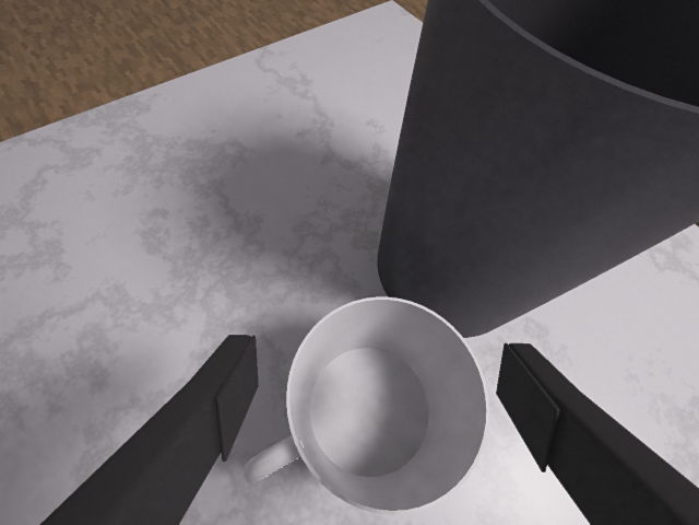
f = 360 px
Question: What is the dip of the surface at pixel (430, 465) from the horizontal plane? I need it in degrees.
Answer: 83

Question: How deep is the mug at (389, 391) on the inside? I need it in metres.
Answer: 0.070

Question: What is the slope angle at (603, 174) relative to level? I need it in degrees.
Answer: 89

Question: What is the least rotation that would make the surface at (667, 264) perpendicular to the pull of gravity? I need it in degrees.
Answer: 0

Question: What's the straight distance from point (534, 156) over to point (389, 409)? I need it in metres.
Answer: 0.177

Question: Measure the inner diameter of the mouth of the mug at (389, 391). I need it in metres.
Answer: 0.091

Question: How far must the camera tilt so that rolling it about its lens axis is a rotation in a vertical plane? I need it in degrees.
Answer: 62

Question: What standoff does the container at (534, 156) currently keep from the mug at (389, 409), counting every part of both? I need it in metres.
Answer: 0.016

